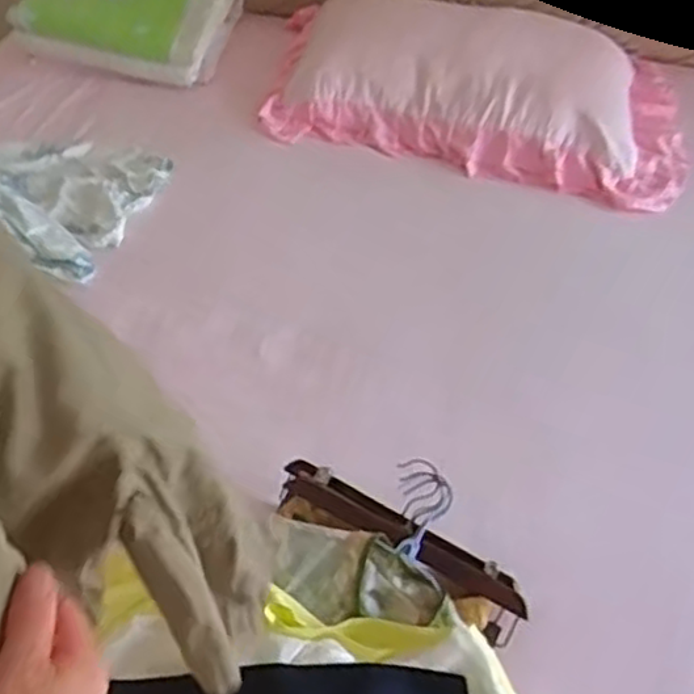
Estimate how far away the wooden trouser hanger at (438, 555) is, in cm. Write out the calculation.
Opposite edges: (283, 469), (525, 620)
True size ≈ 35.0 cm
Size in the image = sqrt((525 - 283)^2 + (620 - 469)^2) = 285 px
Focal length ≈ 830 px
Distance from the camera = focal length * true size / size in the image = 830 * 35.0 / 285 = 101.9 cm
